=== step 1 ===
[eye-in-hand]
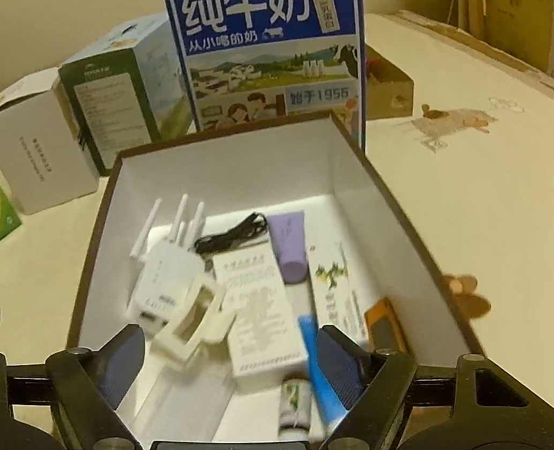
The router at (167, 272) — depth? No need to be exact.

36cm

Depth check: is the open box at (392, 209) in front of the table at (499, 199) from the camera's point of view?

yes

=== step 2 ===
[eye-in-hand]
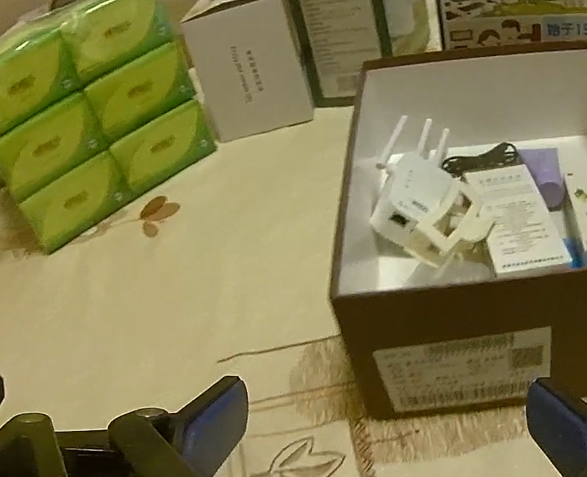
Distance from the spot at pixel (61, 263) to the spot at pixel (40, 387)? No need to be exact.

19cm

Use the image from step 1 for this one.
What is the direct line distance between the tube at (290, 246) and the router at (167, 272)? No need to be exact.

12cm

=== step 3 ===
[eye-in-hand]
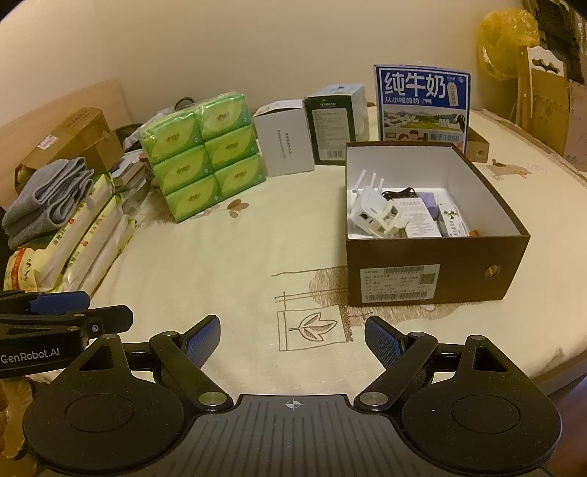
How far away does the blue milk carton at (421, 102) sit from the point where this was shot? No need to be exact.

50cm

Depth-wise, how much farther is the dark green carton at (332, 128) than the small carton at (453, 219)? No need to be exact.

24cm

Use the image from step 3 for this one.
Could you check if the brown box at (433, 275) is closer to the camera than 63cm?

yes

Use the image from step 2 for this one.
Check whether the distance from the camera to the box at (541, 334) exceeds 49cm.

no

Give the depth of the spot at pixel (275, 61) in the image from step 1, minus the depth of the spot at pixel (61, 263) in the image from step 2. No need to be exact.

-16cm

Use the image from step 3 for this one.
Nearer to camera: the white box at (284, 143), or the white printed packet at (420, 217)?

the white printed packet

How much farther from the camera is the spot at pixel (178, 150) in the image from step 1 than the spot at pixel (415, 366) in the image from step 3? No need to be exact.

36cm

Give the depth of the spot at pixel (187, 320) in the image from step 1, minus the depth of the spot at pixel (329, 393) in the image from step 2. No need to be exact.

-6cm

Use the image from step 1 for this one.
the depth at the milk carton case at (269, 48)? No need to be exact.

44cm

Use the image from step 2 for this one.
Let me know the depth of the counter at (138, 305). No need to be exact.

51cm

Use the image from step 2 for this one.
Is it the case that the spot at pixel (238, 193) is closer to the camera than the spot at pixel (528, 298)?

no

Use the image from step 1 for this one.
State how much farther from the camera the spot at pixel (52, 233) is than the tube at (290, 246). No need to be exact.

10cm

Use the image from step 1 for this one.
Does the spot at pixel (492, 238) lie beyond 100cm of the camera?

no

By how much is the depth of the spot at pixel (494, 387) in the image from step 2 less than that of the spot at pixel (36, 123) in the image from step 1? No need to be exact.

17cm

